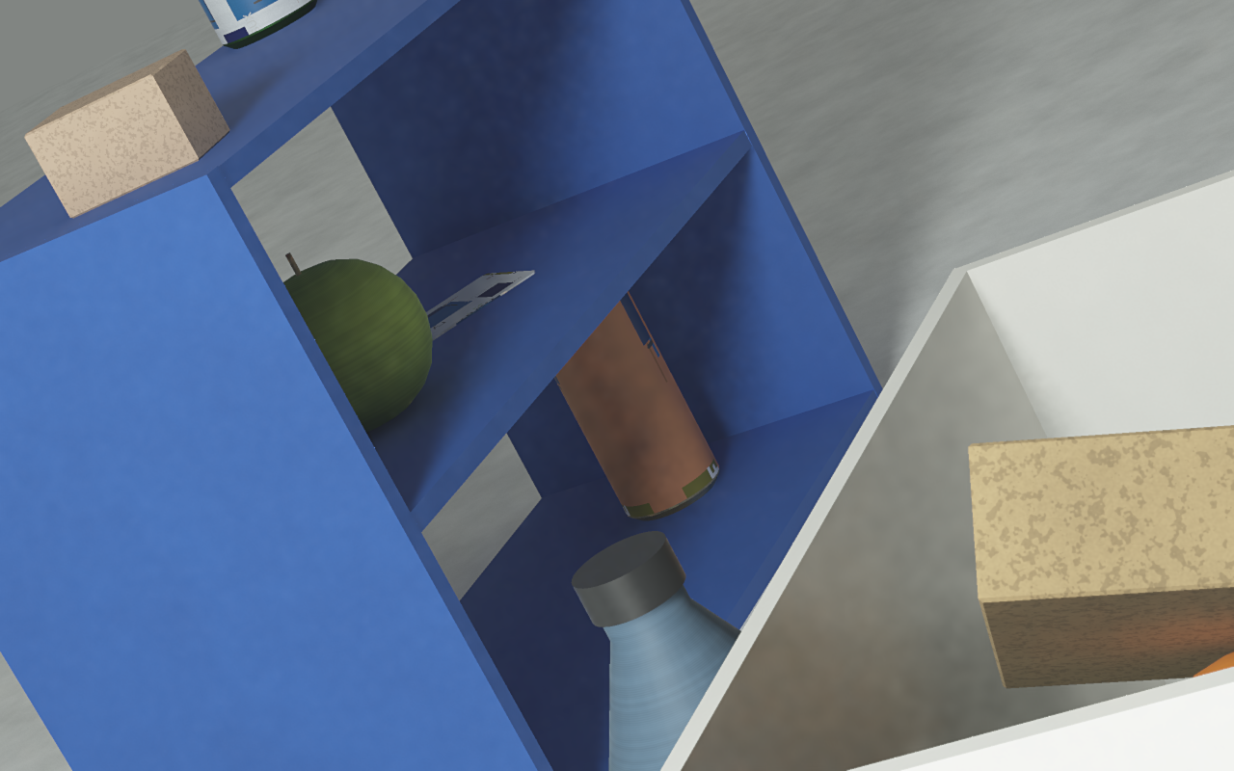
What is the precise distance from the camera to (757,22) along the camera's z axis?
2630mm

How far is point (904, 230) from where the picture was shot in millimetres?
1766

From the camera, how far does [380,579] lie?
111.9cm

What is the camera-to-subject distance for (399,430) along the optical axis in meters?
1.233

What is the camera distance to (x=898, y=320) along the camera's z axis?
1.607 metres

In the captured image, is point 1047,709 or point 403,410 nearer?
point 1047,709

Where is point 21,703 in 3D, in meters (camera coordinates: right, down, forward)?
(-0.358, 0.191, 1.749)

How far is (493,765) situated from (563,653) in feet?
0.705

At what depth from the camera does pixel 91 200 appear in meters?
1.129

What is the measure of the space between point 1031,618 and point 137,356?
1.882 ft

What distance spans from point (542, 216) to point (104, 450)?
0.403 m

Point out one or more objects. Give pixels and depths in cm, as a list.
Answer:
- box [127,134]: 111.5 cm

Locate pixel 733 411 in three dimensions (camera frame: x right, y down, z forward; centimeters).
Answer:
(6.1, 1.3, 152.3)

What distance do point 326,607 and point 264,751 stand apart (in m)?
0.082

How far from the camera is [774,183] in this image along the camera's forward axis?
4.787 feet

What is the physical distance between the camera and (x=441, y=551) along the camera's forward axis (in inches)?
63.85

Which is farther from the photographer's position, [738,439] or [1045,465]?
[738,439]
